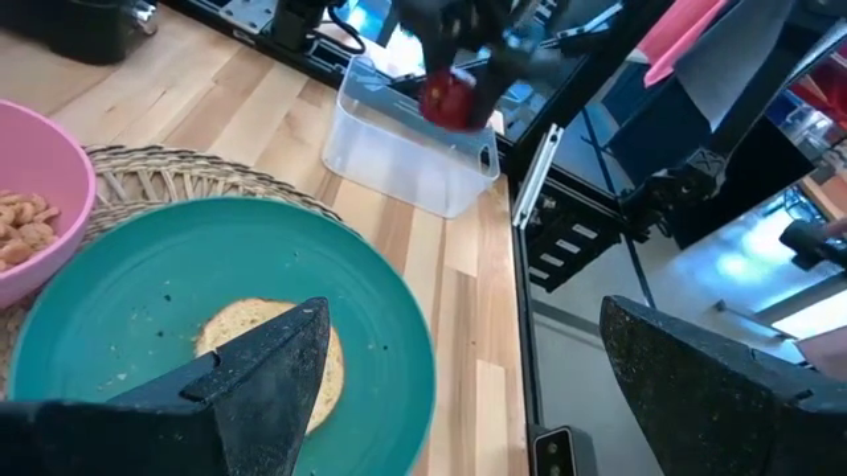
Could you estimate how far the tub at 412,152 is from the fingertips of the gripper? No need to be exact.
14 inches.
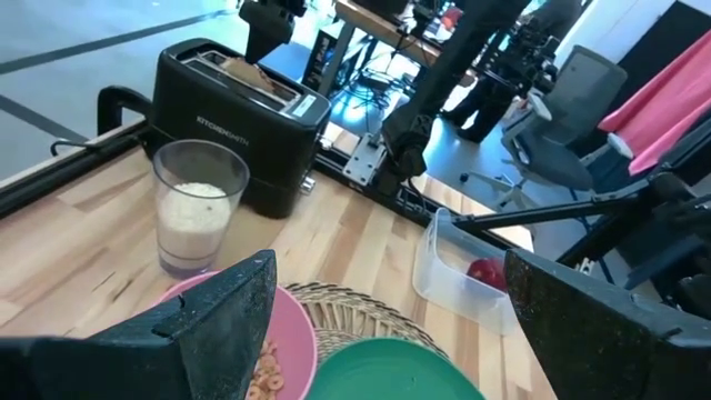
Could you estimate how far the black toaster at 240,117 is from the fingertips of the gripper? No need to be exact.
15 inches.
